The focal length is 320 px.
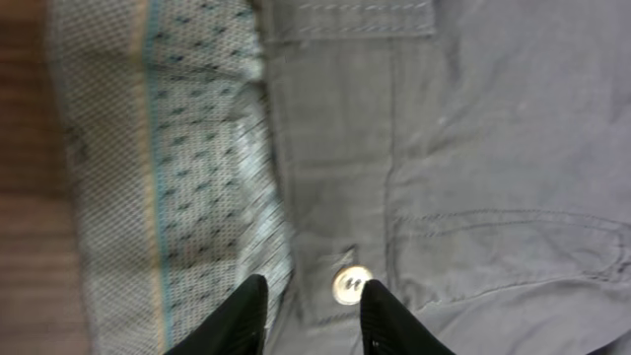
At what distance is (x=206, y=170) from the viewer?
0.102 meters

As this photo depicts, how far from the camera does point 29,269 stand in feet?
0.306

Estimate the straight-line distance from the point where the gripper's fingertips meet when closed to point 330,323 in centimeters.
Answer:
4.7

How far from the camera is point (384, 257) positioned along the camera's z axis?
138 mm

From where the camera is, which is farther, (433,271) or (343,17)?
(433,271)

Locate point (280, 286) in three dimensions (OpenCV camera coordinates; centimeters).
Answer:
(-1.4, 4.2, 12.3)

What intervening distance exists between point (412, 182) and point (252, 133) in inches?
2.77

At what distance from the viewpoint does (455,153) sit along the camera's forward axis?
0.465ft

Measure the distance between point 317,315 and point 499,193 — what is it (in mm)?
106

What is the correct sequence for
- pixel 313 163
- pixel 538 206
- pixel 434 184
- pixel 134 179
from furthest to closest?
pixel 538 206, pixel 434 184, pixel 313 163, pixel 134 179

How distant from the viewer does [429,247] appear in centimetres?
14.6

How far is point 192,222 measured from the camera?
0.342 ft

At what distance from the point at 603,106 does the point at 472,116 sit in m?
0.089

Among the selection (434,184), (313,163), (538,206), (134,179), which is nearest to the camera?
(134,179)

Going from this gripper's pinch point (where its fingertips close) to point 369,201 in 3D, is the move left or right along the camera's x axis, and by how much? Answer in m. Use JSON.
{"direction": "right", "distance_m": 0.022}

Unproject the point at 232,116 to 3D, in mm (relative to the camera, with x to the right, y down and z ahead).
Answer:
(-27, -20, 102)

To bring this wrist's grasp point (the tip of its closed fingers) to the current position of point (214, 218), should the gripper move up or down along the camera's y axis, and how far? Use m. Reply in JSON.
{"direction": "up", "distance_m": 0.021}

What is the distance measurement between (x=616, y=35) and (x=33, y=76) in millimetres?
243

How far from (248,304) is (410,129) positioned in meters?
0.092

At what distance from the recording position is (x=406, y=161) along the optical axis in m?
0.132

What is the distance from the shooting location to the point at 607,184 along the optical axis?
0.598 ft

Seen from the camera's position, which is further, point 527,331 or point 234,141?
point 527,331

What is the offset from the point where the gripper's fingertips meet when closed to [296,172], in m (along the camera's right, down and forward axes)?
(-0.006, -0.036, 0.021)

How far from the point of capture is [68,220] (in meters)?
0.094

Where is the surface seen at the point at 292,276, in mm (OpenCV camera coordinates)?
(-10, 38, 125)

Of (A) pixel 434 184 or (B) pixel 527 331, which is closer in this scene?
(A) pixel 434 184
